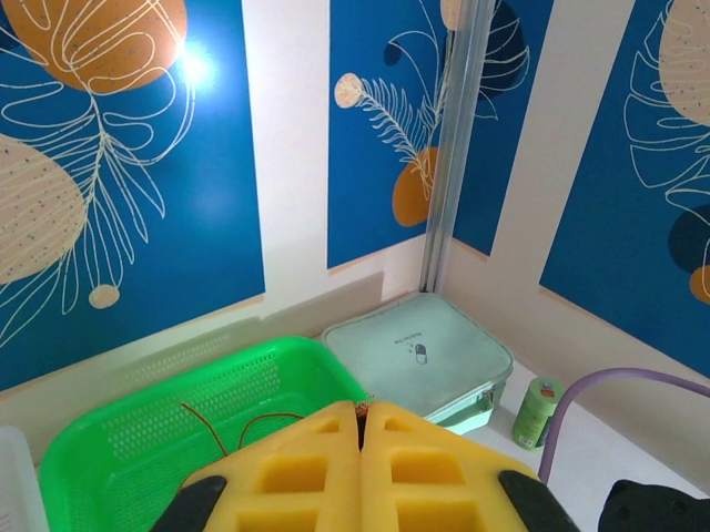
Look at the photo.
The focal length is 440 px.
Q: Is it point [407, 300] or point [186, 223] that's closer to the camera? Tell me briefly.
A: Of point [407, 300] and point [186, 223], nearest the camera position is point [186, 223].
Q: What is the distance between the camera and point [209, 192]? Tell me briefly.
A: Point [209, 192] is at a depth of 584 mm.
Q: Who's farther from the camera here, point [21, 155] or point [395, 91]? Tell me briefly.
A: Depth comparison of point [21, 155] and point [395, 91]: the farther is point [395, 91].
